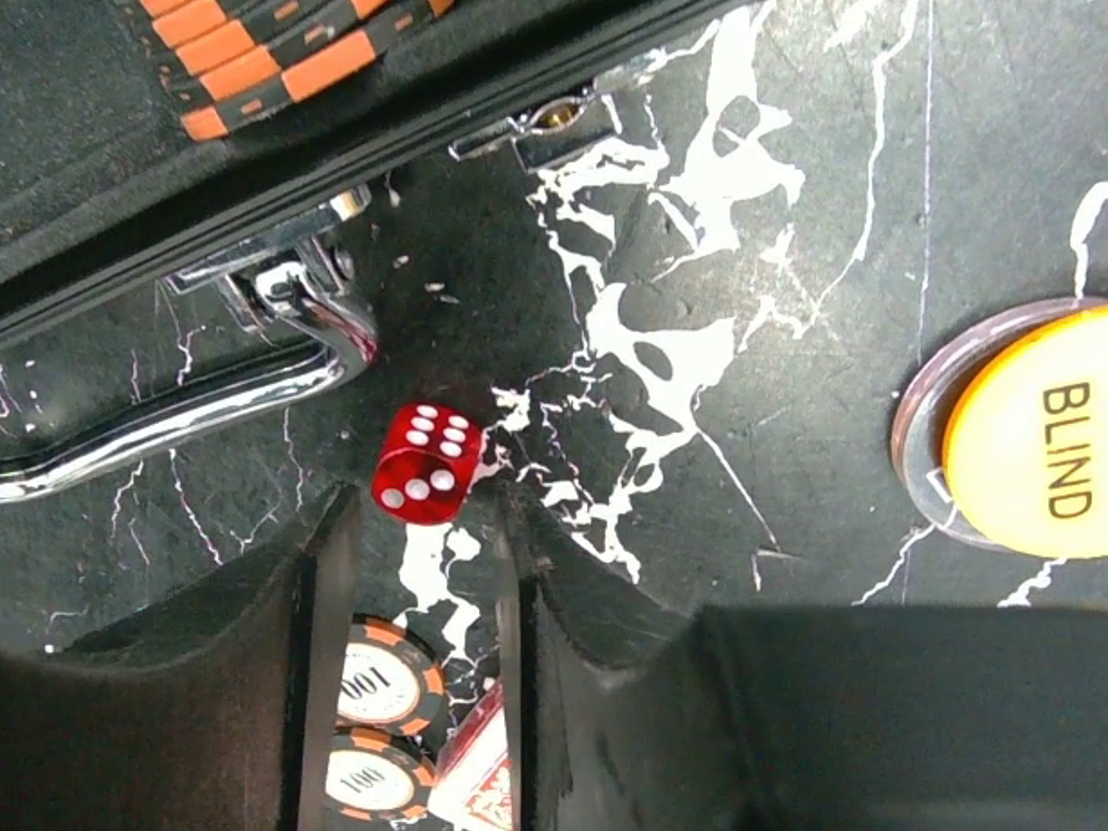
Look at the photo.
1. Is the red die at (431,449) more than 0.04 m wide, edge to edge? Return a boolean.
false
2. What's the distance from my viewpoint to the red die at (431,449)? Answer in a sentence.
The range from the camera to the red die at (431,449) is 151 mm.
